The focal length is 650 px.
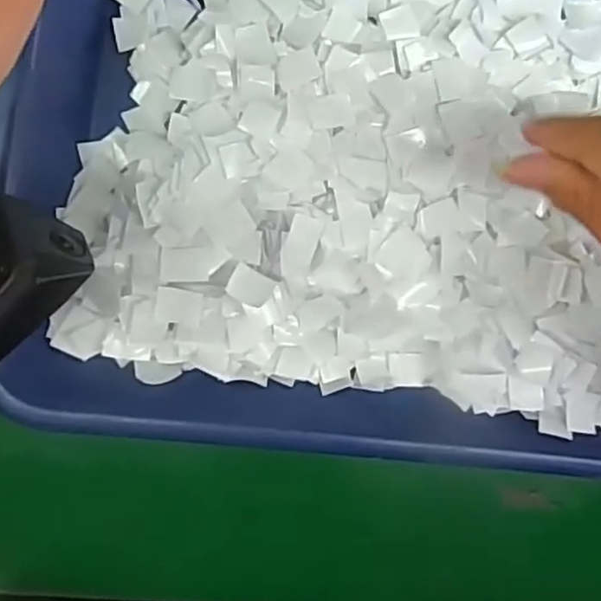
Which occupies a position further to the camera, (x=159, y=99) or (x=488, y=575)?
(x=488, y=575)

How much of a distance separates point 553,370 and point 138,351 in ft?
0.61

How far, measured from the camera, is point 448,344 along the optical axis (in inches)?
11.98

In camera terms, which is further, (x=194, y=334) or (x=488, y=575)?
(x=488, y=575)

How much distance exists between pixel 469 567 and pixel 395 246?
0.629 feet

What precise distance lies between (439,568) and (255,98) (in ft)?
0.88

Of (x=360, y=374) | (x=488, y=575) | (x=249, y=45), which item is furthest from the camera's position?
(x=488, y=575)

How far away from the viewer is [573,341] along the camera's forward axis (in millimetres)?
300

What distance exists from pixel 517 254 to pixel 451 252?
0.03 m

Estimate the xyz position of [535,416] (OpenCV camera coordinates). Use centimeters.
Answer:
(11.0, 5.3, 30.3)

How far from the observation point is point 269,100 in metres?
0.28

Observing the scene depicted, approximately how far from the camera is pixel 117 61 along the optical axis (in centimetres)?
28.6

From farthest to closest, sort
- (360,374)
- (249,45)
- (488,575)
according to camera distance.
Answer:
1. (488,575)
2. (360,374)
3. (249,45)

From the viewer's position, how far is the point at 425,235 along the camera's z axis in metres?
0.29

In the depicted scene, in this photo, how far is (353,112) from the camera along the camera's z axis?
0.28 metres

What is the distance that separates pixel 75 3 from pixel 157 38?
1.40 inches

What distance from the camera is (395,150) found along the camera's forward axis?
0.927 ft

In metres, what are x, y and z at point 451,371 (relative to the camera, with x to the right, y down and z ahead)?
(0.070, 0.031, 0.299)

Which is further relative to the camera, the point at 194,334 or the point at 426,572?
the point at 426,572

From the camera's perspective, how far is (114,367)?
0.29 m

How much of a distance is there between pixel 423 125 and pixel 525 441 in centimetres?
15.1

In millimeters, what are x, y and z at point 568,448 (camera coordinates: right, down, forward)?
(123, 66, 297)

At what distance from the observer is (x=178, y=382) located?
294 millimetres
